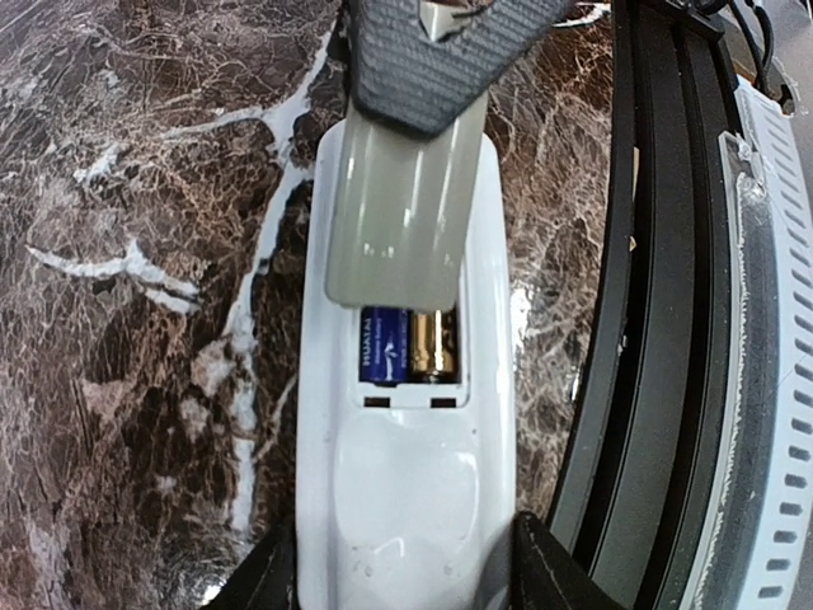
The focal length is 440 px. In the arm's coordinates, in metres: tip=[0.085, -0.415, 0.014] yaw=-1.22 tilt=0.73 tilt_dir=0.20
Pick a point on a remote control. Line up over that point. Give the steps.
Remote control: pixel (407, 483)
Going straight down, the gripper lands at: (406, 537)
Gap right in the picture ~ -0.001 m
Gap up in the picture ~ 0.015 m
Picture right, in the arm's axes = (cos(yaw), sin(yaw)) = (cos(-1.22), sin(-1.22)) = (0.344, -0.939)
Picture up, in the arm's axes = (-sin(yaw), cos(yaw)) = (0.939, 0.344)
Move = gap right * picture right + gap up * picture up = -0.001 * (0.344, -0.939) + 0.015 * (0.939, 0.344) = (0.014, 0.006) m
New position = tip + move = (0.085, -0.415) + (0.014, 0.006) = (0.099, -0.409) m
Length of the move = sqrt(0.014**2 + 0.006**2) = 0.015 m
Lined up before the move (within 0.02 m)? 0.015 < 0.02, so yes
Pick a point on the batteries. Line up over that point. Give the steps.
Batteries: pixel (407, 346)
Going straight down, the gripper lands at: (406, 537)
Gap right in the picture ~ -0.001 m
Gap up in the picture ~ 0.044 m
Picture right, in the arm's axes = (cos(yaw), sin(yaw)) = (cos(-1.22), sin(-1.22)) = (0.344, -0.939)
Picture up, in the arm's axes = (-sin(yaw), cos(yaw)) = (0.939, 0.344)
Move = gap right * picture right + gap up * picture up = -0.001 * (0.344, -0.939) + 0.044 * (0.939, 0.344) = (0.041, 0.016) m
New position = tip + move = (0.085, -0.415) + (0.041, 0.016) = (0.126, -0.399) m
Length of the move = sqrt(0.041**2 + 0.016**2) = 0.044 m
Lined up before the move (within 0.02 m)? 0.044 >= 0.02, so no
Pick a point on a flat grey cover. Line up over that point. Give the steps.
Flat grey cover: pixel (400, 216)
Going straight down, the gripper lands at: (406, 537)
Gap right in the picture ~ -0.005 m
Gap up in the picture ~ 0.058 m
Picture right, in the arm's axes = (cos(yaw), sin(yaw)) = (cos(-1.22), sin(-1.22)) = (0.344, -0.939)
Picture up, in the arm's axes = (-sin(yaw), cos(yaw)) = (0.939, 0.344)
Move = gap right * picture right + gap up * picture up = -0.005 * (0.344, -0.939) + 0.058 * (0.939, 0.344) = (0.053, 0.025) m
New position = tip + move = (0.085, -0.415) + (0.053, 0.025) = (0.138, -0.390) m
Length of the move = sqrt(0.053**2 + 0.025**2) = 0.059 m
Lined up before the move (within 0.02 m)? 0.059 >= 0.02, so no
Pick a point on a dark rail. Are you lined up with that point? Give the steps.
Dark rail: pixel (635, 318)
Going straight down, the gripper lands at: (406, 537)
Gap right in the picture ~ 0.075 m
Gap up in the picture ~ 0.057 m
Picture right, in the arm's axes = (cos(yaw), sin(yaw)) = (cos(-1.22), sin(-1.22)) = (0.344, -0.939)
Picture up, in the arm's axes = (-sin(yaw), cos(yaw)) = (0.939, 0.344)
Move = gap right * picture right + gap up * picture up = 0.075 * (0.344, -0.939) + 0.057 * (0.939, 0.344) = (0.079, -0.051) m
New position = tip + move = (0.085, -0.415) + (0.079, -0.051) = (0.164, -0.466) m
Length of the move = sqrt(0.079**2 + (-0.051)**2) = 0.094 m
Lined up (within 0.02 m)? 0.094 >= 0.02, so no
